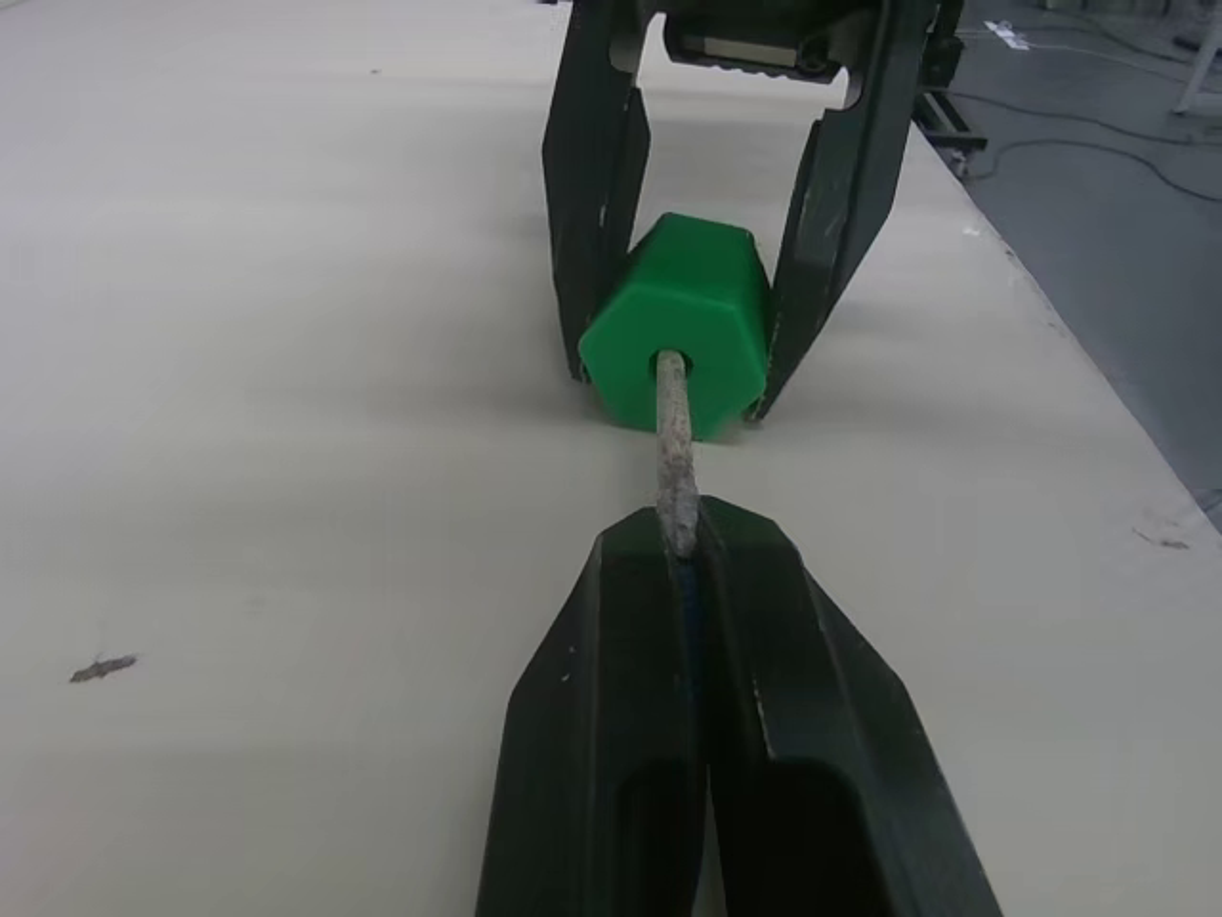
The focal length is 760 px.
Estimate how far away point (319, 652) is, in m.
0.099
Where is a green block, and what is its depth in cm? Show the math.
Position in the image: (690, 297)
Edge pixels: (600, 311), (762, 338)
Apparent span = √((762 - 600)² + (338 - 311)²) = 164 px
Real span ≈ 2.6 cm
Distance from the camera = focal length × real span / apparent span = 760 × 2.6 / 164 = 12.0 cm
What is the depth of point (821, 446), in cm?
13.3
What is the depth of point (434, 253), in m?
0.181
